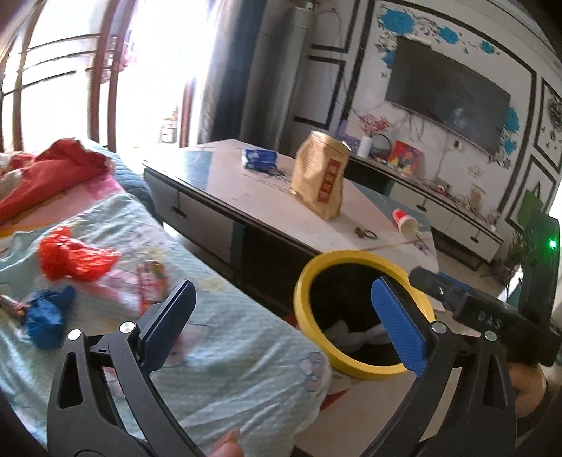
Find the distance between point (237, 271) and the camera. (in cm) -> I'd estimate 78.3 cm.
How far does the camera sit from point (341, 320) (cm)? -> Close to 48.9 cm.
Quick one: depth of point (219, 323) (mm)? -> The depth is 191 mm.
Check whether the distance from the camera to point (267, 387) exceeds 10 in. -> Nope
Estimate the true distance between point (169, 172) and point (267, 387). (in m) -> Straight line: 0.850 m.
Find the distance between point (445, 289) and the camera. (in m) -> Maybe 0.126 m.
